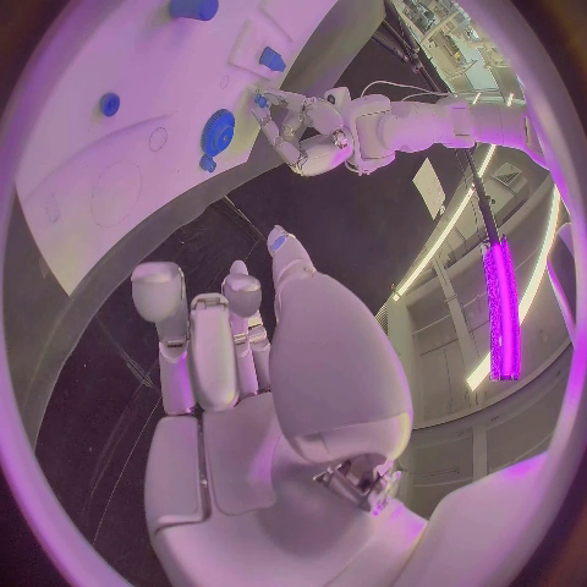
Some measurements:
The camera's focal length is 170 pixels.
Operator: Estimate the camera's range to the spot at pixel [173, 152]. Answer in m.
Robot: 0.144
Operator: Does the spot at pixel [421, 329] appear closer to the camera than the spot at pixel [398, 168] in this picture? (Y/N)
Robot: N
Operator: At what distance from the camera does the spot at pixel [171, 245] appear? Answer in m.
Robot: 0.693
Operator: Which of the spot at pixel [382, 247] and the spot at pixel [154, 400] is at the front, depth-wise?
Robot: spot at pixel [154, 400]
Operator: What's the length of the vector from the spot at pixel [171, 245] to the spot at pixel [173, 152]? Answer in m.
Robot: 0.707
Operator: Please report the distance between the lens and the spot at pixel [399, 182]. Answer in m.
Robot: 0.793
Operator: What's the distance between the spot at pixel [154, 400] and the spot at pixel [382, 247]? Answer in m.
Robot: 1.378
